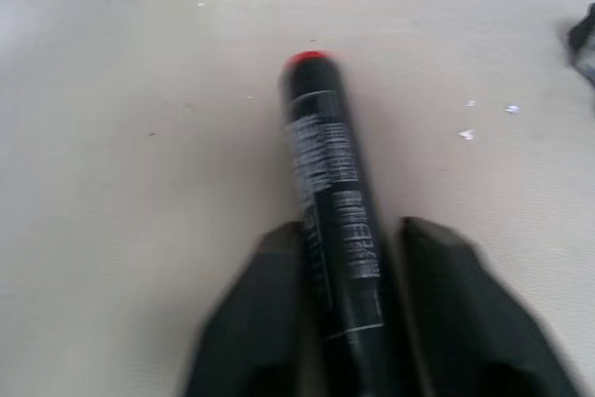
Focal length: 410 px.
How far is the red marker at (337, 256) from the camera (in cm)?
8.7
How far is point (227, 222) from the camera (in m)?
0.11
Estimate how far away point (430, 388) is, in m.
0.08
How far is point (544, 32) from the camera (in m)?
0.14
